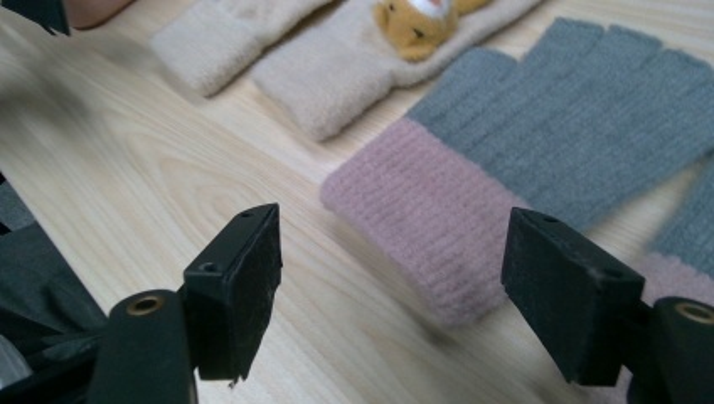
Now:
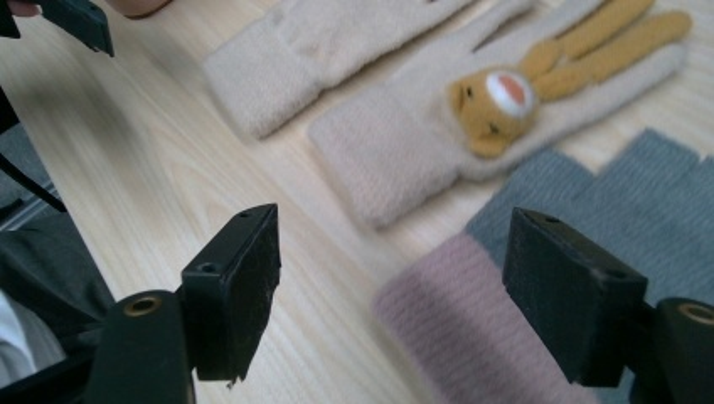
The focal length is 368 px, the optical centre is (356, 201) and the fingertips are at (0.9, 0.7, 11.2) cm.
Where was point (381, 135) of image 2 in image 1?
[318, 61]
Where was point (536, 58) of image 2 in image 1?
out of view
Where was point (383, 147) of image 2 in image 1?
[321, 68]
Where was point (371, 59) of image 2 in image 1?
[306, 13]
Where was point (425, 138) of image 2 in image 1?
[359, 57]
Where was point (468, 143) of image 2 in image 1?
[399, 53]
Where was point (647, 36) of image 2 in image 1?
out of view
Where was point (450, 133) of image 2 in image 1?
[382, 52]
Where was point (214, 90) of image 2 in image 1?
[161, 59]
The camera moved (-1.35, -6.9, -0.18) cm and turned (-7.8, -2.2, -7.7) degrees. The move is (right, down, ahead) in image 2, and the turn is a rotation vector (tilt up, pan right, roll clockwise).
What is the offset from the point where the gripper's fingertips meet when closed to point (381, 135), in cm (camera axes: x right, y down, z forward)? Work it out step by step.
Match in image 1: (318, 61)
Lens distortion: small
Corrected for the turn = (318, 61) rotated by (7.8, 2.2, 7.7) degrees = (354, -3)
Parallax in y = -3 - 135 = -138 px
Pixels from centre = -3 - 201 = -204 px
Depth = (focal length * move down - pixels from centre * move ahead) / parallax = (368 * (-6.9) - (-204) * (-0.18)) / (-138) = (-2539.2 - 36.72) / (-138) = -2575.92 / (-138) = 18.7 cm
Right of the camera = (x - centre x) * depth / focal length = (381 - 356) * 18.7 / 368 = 1.3 cm
Down from the camera = (y - centre y) * depth / focal length = (135 - 201) * 18.7 / 368 = -3.4 cm
Offset = (right, down, depth) - fingertips = (1.3, -3.4, 18.7) - (0.9, 0.7, 11.2) = (0.4, -4.1, 7.5) cm
Would the fingertips close on that exact spot? no
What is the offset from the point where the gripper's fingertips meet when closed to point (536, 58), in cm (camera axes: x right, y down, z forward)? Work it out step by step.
Match in image 1: out of view, so can't triangulate
Depth: about 18.9 cm
Right of the camera: about 9.3 cm
Down from the camera: about -7.5 cm
Offset = (right, down, depth) - fingertips = (9.3, -7.5, 18.9) - (0.9, 0.7, 11.2) = (8.4, -8.2, 7.7) cm
Would the fingertips close on that exact spot? no
